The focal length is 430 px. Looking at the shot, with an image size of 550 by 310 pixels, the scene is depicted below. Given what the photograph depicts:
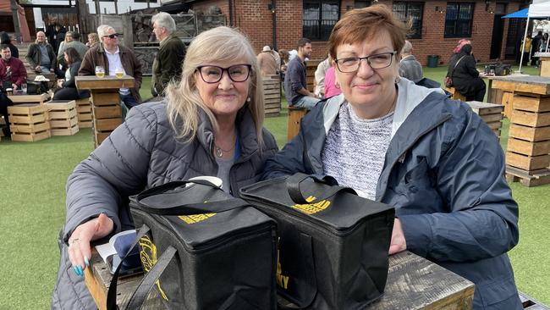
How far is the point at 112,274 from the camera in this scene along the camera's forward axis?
1299mm

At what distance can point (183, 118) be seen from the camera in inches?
79.5

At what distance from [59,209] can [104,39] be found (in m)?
3.20

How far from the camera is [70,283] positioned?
5.68 ft

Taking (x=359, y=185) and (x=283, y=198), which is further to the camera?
(x=359, y=185)

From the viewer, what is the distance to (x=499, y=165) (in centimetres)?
160

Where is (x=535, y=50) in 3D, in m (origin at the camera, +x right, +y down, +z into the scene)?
(13.50, -5.42, 22.47)

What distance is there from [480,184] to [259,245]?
97 cm

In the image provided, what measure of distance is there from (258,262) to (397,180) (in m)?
0.87

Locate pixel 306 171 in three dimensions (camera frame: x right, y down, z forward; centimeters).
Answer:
(16, 8, 213)

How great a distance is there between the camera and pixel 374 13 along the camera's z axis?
1756 millimetres

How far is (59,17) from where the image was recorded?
24.3 meters

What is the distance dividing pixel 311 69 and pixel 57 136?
591cm

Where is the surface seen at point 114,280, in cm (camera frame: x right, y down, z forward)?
(-43, 33, 115)

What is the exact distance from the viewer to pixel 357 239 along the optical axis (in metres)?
1.06

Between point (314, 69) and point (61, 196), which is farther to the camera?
point (314, 69)

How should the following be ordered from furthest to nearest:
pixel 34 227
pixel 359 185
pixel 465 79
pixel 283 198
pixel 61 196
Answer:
pixel 465 79 → pixel 61 196 → pixel 34 227 → pixel 359 185 → pixel 283 198

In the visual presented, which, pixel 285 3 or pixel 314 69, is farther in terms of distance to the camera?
pixel 285 3

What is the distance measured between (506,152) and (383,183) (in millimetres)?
5087

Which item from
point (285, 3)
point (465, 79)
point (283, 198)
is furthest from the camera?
point (285, 3)

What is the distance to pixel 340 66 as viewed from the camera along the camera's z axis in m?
1.85

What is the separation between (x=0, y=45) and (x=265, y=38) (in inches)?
409

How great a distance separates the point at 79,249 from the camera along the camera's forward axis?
149 cm
